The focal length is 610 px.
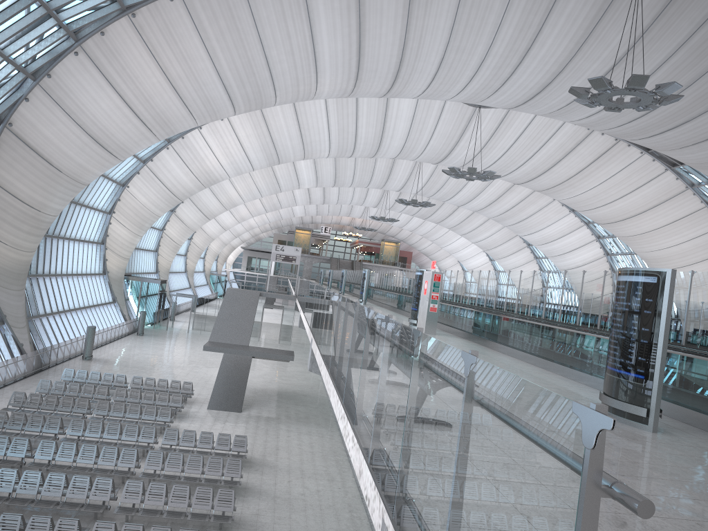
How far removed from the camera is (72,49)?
77.2ft

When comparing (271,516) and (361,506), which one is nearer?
(271,516)

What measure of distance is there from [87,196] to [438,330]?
88.4 feet

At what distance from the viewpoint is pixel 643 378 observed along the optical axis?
7.14 m

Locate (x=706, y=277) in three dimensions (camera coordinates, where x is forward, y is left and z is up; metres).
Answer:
(10.29, -5.92, -0.20)

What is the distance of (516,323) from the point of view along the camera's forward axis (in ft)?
46.9

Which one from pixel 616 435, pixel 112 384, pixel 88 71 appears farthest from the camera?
pixel 112 384

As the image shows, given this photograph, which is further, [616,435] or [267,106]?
[267,106]

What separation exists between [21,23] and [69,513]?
15.9 meters

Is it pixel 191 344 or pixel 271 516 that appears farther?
pixel 191 344

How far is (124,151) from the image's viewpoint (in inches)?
1173

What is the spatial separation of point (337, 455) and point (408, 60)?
1790cm

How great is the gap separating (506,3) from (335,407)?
908 inches

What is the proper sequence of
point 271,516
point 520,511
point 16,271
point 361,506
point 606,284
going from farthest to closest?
point 16,271 → point 361,506 → point 271,516 → point 606,284 → point 520,511

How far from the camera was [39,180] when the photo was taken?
27.3 meters

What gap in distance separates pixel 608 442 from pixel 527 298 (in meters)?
11.9

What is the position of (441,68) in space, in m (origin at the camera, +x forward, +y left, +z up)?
(29.35, -4.19, 9.42)

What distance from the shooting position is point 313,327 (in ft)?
42.9

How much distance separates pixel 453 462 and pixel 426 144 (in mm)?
46156

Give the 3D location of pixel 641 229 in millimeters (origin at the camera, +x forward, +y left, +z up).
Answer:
(50276, -23613, 2976)

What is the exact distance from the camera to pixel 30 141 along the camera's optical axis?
1015 inches

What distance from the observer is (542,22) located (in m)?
26.2

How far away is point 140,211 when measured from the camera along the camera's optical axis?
45560 millimetres
